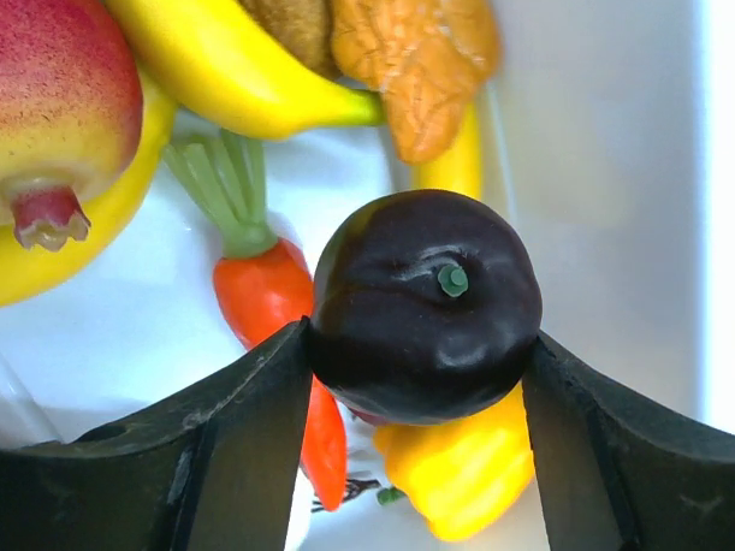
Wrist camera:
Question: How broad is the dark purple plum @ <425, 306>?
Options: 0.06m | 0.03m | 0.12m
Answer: 0.06m

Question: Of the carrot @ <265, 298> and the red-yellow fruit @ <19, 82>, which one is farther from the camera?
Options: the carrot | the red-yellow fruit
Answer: the carrot

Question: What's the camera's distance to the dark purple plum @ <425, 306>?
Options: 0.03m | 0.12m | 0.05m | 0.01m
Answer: 0.12m

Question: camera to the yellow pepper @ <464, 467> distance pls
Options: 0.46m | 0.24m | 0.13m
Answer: 0.24m

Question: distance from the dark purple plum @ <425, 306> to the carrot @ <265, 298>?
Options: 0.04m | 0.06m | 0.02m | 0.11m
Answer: 0.11m

